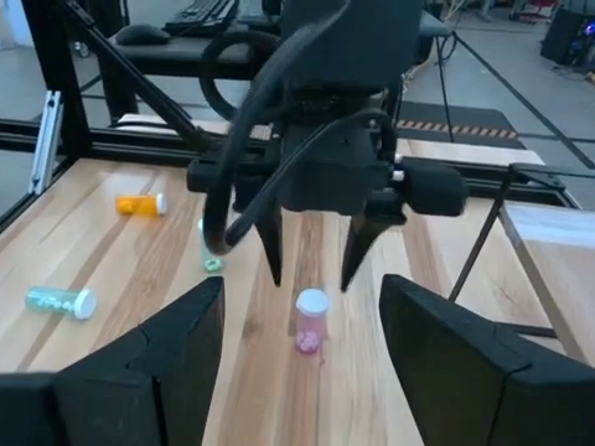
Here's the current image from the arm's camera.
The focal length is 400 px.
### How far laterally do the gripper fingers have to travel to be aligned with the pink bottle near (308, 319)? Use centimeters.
2.4 centimeters to the right

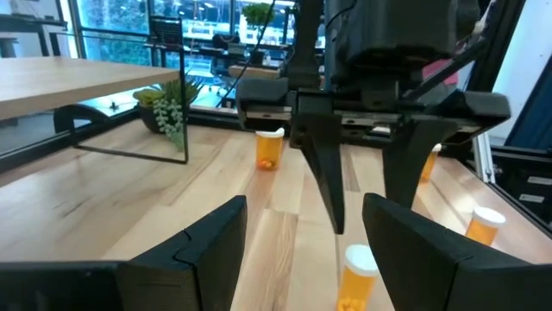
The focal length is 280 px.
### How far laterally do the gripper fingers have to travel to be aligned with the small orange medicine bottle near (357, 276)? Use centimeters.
4.5 centimeters to the right

